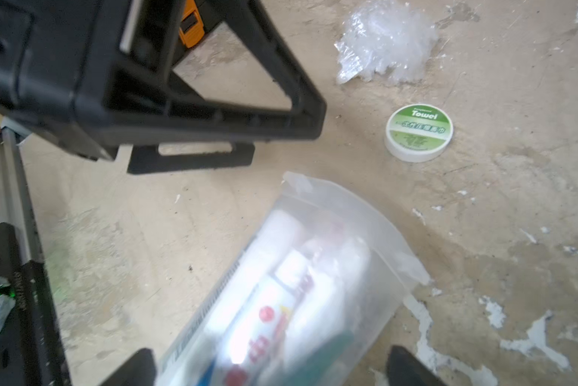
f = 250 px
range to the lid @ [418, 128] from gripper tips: 188 millimetres
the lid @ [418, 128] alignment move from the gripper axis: 112 millimetres right / 60 millimetres up
